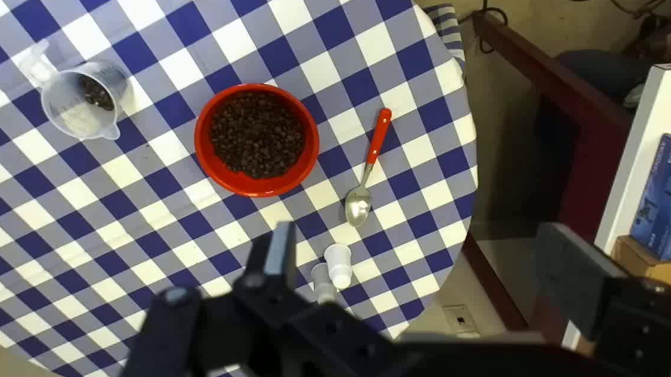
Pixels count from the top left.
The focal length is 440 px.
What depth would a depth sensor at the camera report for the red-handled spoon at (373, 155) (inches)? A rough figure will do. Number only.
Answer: 26
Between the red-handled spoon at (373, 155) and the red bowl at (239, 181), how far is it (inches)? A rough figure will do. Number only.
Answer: 8
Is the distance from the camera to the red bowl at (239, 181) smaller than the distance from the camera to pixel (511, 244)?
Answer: yes
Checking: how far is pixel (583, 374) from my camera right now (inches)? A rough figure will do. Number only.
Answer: 3
